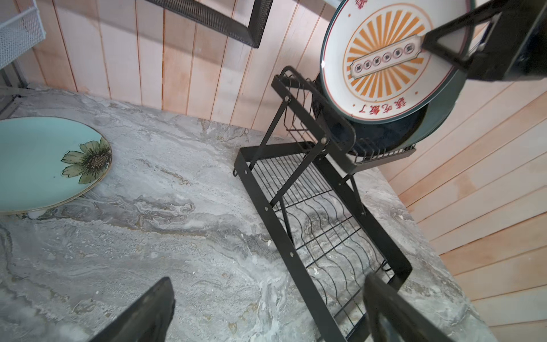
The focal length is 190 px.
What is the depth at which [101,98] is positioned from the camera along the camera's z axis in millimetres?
474

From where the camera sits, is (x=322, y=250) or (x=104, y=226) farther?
(x=322, y=250)

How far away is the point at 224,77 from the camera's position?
540 millimetres

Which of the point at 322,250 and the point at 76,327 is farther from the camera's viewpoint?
the point at 322,250

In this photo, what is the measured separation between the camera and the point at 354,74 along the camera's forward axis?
0.30m

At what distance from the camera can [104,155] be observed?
369 mm

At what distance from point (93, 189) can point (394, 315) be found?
451 mm

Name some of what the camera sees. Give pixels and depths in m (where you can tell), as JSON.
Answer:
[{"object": "dish rack", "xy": [264, 207], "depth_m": 0.402}, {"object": "sunburst plate", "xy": [376, 65], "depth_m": 0.282}, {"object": "green plate", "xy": [36, 160]}]

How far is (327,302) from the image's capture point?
387mm

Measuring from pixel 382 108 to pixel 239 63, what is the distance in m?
0.40

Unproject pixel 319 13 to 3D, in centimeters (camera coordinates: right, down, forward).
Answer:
(13.1, -38.6, 48.7)

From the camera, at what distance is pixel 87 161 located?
0.36m

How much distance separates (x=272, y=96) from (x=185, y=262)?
49.8cm

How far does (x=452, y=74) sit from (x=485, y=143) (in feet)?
2.05

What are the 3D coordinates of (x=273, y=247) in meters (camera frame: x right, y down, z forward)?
(0.013, 0.143, 0.414)

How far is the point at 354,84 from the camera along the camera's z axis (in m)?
0.30

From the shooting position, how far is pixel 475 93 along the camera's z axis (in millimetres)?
646
